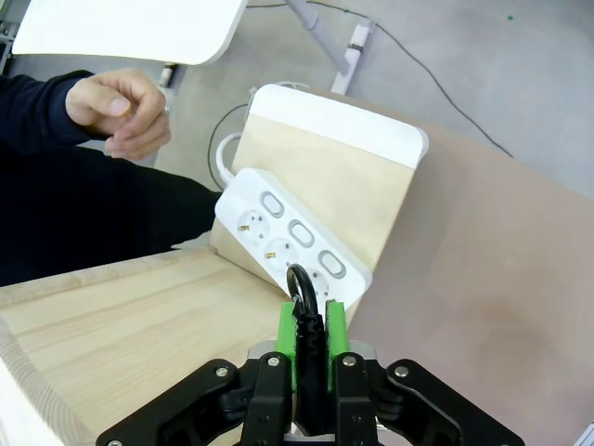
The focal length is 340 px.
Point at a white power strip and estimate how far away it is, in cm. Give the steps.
Pixel: (281, 234)
Edge pixels: (228, 184), (351, 303)
Size in the image = √((351 − 228)² + (303 − 184)²) = 171 px
Actual size ≈ 17.8 cm
Distance = focal length × actual size / size in the image = 340 × 17.8 / 171 = 35.4 cm
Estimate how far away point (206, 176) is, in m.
1.646
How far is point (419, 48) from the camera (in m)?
1.151
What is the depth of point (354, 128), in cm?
33.6
